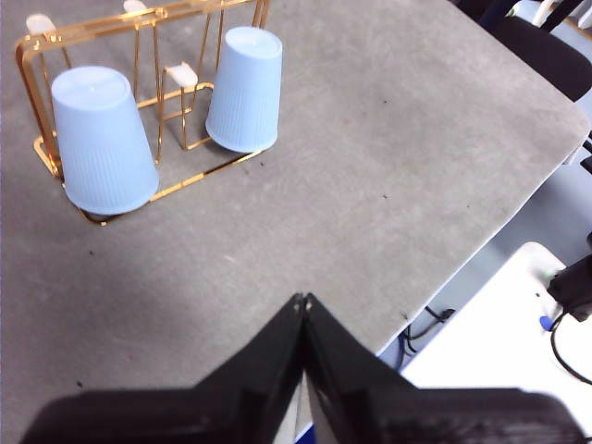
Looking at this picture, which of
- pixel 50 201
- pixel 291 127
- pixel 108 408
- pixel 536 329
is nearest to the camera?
pixel 108 408

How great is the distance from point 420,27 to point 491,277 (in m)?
0.499

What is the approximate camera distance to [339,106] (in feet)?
2.037

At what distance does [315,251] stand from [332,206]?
0.227 ft

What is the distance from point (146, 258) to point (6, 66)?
310mm

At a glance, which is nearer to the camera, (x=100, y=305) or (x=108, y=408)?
(x=108, y=408)

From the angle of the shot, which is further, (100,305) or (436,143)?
(436,143)

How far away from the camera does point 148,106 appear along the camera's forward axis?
527 mm

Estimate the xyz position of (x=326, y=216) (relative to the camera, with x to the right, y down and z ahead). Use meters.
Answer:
(0.028, -0.007, 0.509)

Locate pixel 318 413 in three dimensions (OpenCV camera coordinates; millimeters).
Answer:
(4, 44, 98)

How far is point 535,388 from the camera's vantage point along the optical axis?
0.461 meters

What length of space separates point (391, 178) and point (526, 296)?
0.224 m

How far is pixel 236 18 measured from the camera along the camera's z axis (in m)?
0.667

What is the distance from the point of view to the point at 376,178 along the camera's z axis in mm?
564

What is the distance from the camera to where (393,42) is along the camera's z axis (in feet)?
2.455

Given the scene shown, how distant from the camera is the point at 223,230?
0.463 m

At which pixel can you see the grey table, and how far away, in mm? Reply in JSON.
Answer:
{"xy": [388, 139], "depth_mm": 612}

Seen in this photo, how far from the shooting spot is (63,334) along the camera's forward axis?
1.210 ft
